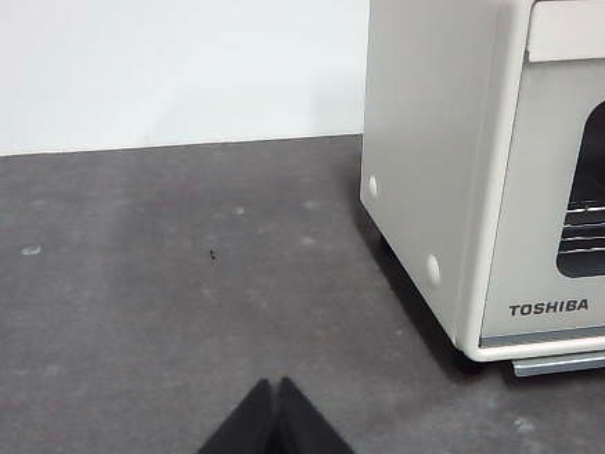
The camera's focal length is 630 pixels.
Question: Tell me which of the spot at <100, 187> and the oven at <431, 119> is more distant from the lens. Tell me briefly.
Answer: The spot at <100, 187> is the more distant one.

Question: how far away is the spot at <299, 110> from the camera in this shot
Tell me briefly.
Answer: Looks like 0.744m.

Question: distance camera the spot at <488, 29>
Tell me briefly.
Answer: 0.267m from the camera.

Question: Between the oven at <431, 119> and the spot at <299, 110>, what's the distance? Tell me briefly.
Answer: It's about 0.420m.

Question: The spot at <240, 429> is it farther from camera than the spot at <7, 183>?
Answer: no

